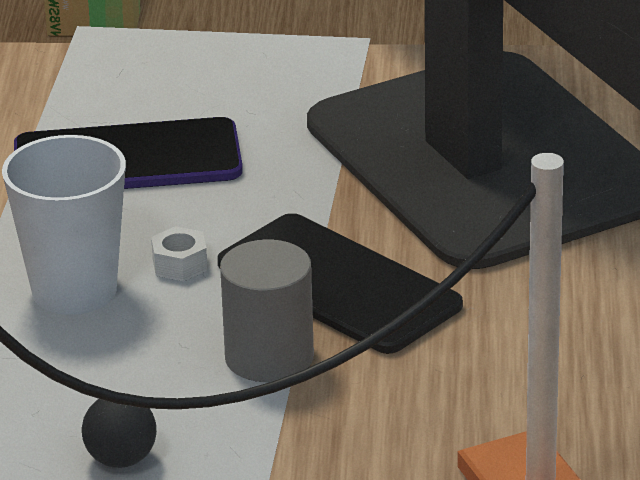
Question: Find the depth of the cup near (68,219). Measure in metres.
Answer: 1.72 meters.

Question: depth from camera for the nut near (179,253)
Measure in metres.
Answer: 1.79 meters.

Question: I'd like to know how much farther the surface at (361,27) is than the surface at (571,195) from where the camera is. Measure in metres.
Answer: 1.45 meters.

